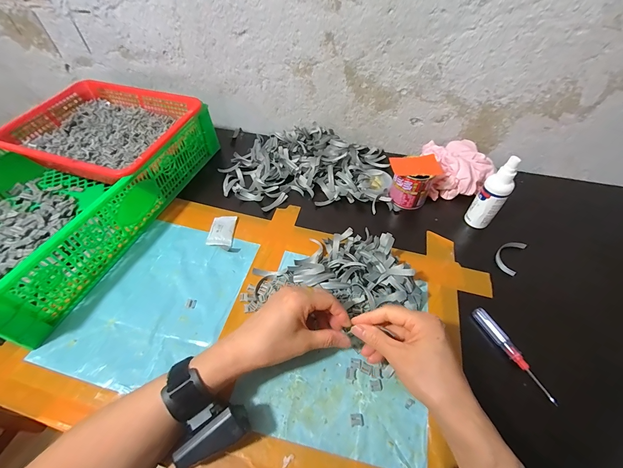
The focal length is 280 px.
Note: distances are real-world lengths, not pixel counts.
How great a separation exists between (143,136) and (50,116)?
17.9cm

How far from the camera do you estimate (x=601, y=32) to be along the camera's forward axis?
15.86 inches

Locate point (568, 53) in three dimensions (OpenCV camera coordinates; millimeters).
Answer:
(386, -270, 427)

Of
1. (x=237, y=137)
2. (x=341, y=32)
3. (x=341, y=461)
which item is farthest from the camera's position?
(x=237, y=137)

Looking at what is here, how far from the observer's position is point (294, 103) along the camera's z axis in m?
0.601

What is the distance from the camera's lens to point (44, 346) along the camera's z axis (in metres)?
0.360

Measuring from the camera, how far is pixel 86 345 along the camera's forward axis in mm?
361

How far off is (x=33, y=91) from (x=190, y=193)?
0.673 meters

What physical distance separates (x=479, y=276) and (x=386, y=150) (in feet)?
1.075

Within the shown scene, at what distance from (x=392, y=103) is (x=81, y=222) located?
547mm

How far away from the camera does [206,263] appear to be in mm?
443

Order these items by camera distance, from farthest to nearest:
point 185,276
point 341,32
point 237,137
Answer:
point 237,137 → point 341,32 → point 185,276

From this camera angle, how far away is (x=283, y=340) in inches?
11.70

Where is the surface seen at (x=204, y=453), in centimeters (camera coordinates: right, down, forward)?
(-10.0, 20.5, 26.6)

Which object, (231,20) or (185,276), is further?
(231,20)

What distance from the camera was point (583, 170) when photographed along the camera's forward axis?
1.803ft

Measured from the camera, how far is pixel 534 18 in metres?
0.409

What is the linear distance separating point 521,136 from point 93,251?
2.478ft

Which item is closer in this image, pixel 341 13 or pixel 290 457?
pixel 290 457

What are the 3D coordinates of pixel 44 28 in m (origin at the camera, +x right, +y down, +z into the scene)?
(-0.578, -0.444, 0.616)

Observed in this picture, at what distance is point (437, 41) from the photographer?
0.461 m

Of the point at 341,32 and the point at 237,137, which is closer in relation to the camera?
the point at 341,32

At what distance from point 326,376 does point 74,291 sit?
0.368m
